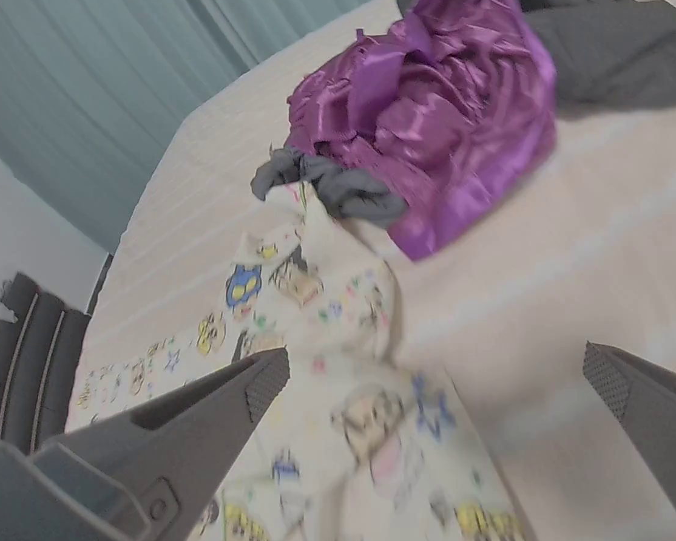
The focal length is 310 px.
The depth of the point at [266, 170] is 0.28 m.
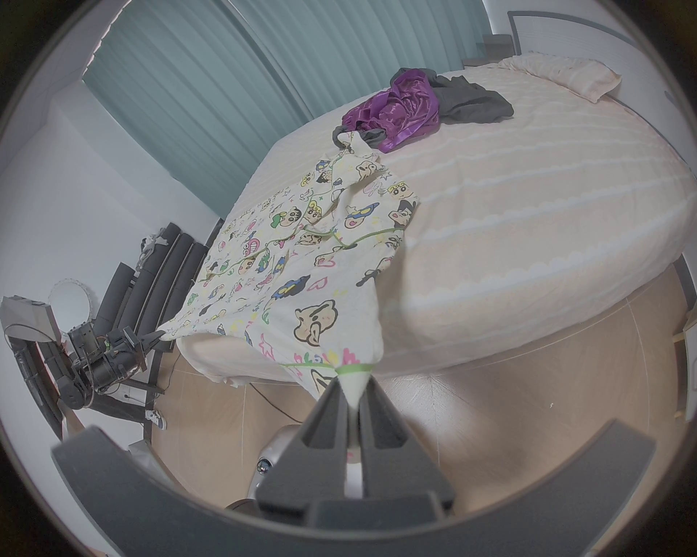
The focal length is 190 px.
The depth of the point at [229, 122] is 1.20 m.
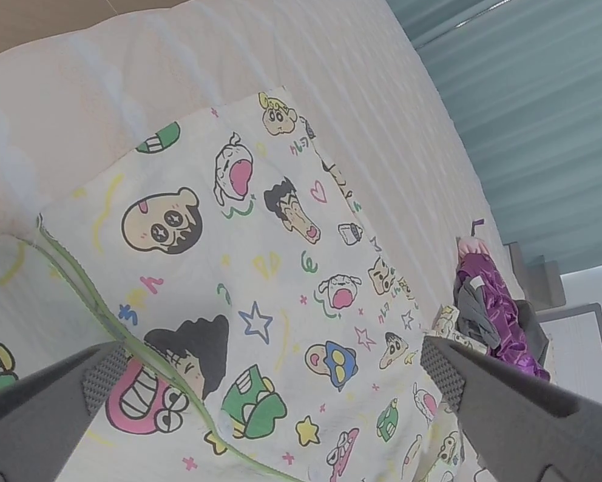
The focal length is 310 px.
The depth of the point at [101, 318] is 0.13 m.
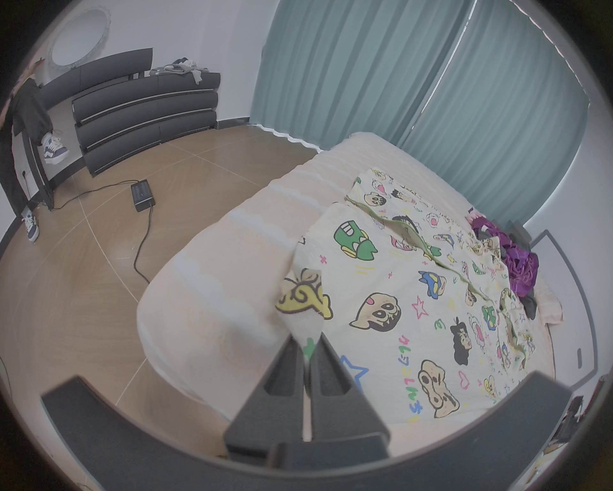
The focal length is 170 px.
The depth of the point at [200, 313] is 0.09 m.
